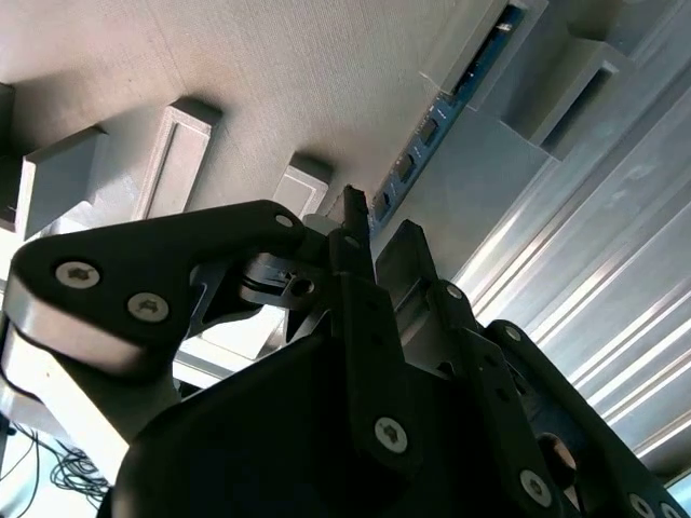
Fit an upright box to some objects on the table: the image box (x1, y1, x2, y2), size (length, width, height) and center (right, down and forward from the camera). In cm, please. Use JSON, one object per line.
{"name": "gray plastic block", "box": [504, 37, 633, 160], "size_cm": [3.4, 1.6, 2.6], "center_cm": [7.4, -5.7, 14.5]}
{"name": "gray plastic block", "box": [15, 127, 107, 240], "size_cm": [3.0, 0.8, 4.0], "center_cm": [-10.4, -3.0, 15.6]}

